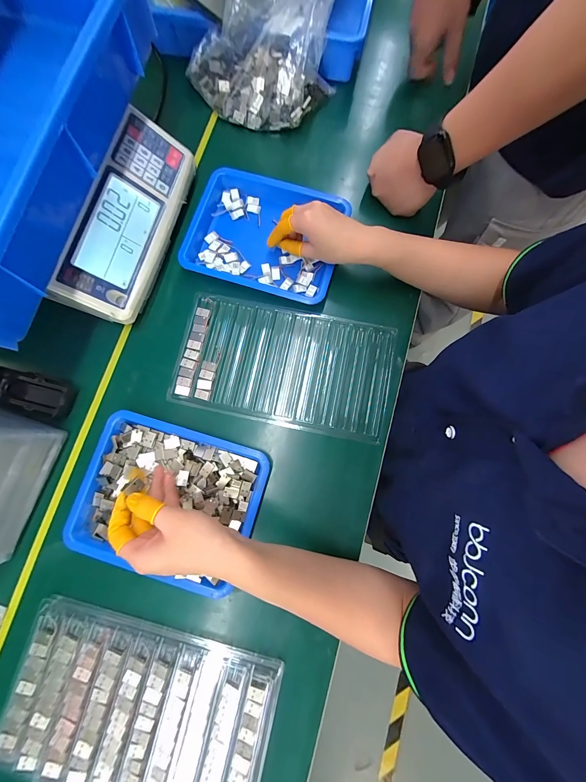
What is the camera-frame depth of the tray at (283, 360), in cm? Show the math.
Edges: (182, 347), (390, 388)
Real size parallel to the image plane ≈ 29.4 cm
Size in pixels = √((390 - 182)² + (388 - 347)²) = 212 px
Focal length ≈ 290 px
Distance from the camera = focal length × real size / size in pixels = 290 × 29.4 / 212 = 40.2 cm
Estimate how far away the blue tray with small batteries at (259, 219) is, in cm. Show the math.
Edges: (189, 226), (333, 269)
Real size parallel to the image plane ≈ 22.2 cm
Size in pixels = √((333 - 189)² + (269 - 226)²) = 150 px
Distance from the camera = focal length × real size / size in pixels = 290 × 22.2 / 150 = 42.9 cm
